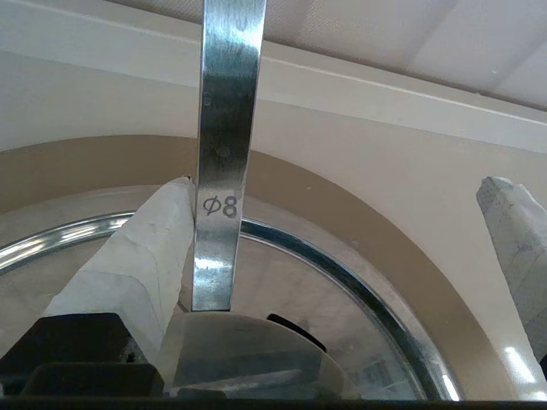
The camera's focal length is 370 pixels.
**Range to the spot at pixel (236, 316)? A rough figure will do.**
16 centimetres

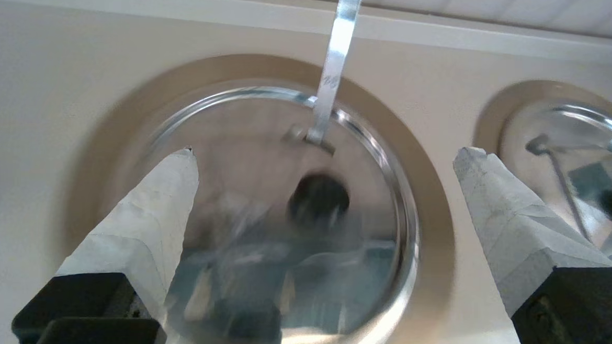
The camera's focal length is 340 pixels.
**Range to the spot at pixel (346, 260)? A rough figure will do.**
27 centimetres

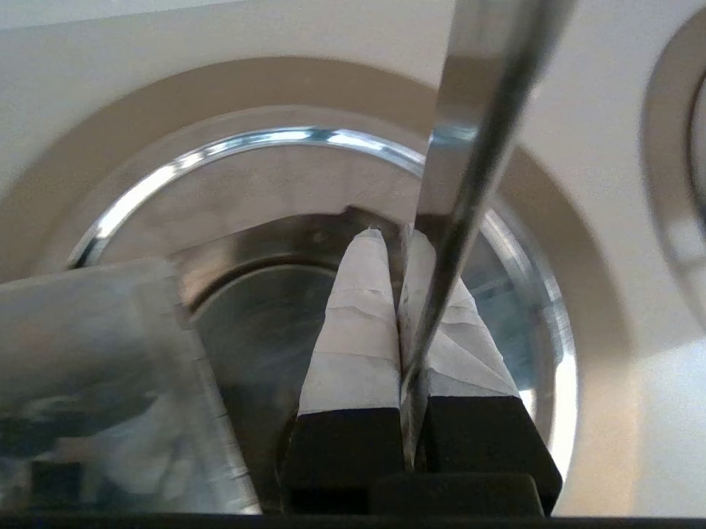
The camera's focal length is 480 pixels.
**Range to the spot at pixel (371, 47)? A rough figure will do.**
26 centimetres

